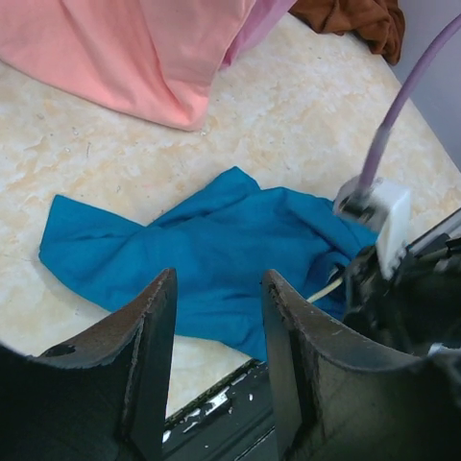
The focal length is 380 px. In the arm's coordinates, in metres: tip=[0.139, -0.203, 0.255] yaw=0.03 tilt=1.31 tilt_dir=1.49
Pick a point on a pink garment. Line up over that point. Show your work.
Pink garment: pixel (143, 58)
Spot straight below the gripper: (127, 347)
Error right in the image: about -0.023 m, after correcting for the viewing angle (in raw pixels, the point is right of the landing spot)
Error up in the image: about 0.314 m
Image right, in the arm's axes = (cos(yaw), sin(yaw)) = (cos(0.03), sin(0.03)) = (1.000, 0.030)
Image up, in the arm's axes = (-sin(yaw), cos(yaw)) = (-0.030, 1.000)
Move = error right * image right + error up * image up = -0.023 * (1.000, 0.030) + 0.314 * (-0.030, 1.000) = (-0.032, 0.313) m
New position = tip + move = (0.139, -0.203) + (-0.032, 0.313) = (0.107, 0.110) m
Distance to move = sqrt((-0.032)^2 + 0.313^2) = 0.315 m
Lined up already (within 0.02 m)? 0.315 >= 0.02, so no
